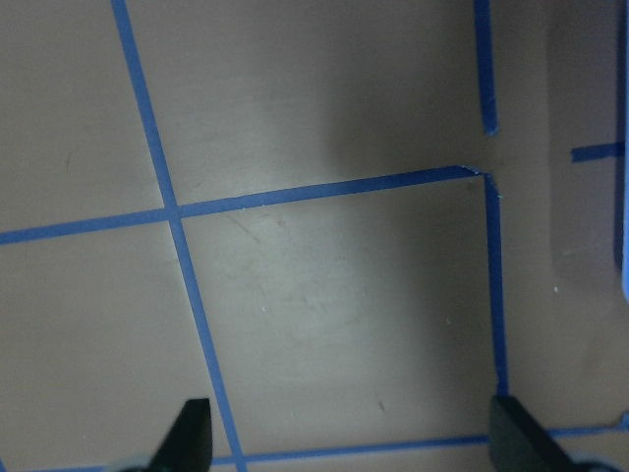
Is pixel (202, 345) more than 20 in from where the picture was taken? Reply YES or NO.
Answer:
NO
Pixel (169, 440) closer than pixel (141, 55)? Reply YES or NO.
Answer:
YES
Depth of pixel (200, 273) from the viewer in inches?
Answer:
roughly 13.1 in
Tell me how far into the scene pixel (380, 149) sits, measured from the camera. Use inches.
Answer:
roughly 11.9 in
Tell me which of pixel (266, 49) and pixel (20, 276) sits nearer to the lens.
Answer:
pixel (266, 49)
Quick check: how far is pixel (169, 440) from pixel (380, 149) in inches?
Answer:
roughly 9.0 in
